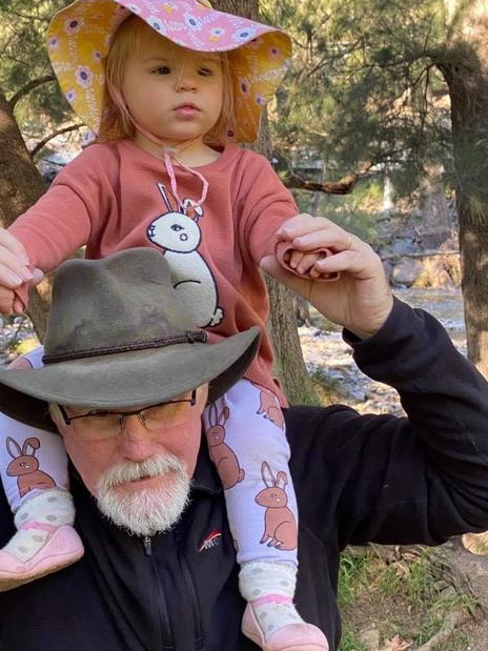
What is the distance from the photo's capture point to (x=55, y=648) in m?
1.58

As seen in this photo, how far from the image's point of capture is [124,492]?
1567 millimetres

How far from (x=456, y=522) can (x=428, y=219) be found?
64.8ft

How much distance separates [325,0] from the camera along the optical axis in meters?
7.60

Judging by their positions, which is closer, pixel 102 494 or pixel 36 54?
pixel 102 494

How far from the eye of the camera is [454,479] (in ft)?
5.50

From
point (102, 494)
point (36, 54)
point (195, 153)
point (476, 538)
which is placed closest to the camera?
point (102, 494)

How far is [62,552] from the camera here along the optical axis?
1575 mm

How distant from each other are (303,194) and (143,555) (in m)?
8.83

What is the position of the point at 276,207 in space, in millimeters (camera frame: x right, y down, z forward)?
(63, -232, 1828)

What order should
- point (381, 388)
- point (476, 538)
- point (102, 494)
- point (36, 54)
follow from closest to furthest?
point (102, 494)
point (476, 538)
point (36, 54)
point (381, 388)

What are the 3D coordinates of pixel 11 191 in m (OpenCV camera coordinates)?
(-1.12, -0.64, 4.49)

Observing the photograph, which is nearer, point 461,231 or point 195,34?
point 195,34

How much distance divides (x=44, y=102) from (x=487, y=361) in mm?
3662

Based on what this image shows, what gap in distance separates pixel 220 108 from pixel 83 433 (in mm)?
744

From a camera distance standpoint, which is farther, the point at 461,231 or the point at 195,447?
the point at 461,231

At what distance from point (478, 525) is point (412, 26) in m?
5.55

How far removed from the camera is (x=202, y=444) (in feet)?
5.87

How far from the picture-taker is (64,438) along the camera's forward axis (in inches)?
64.5

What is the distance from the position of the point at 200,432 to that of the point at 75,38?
34.2 inches

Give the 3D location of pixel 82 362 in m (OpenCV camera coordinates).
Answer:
(-0.27, 0.06, 1.55)

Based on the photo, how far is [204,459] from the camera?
1771mm

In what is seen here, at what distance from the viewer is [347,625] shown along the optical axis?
4.18 meters
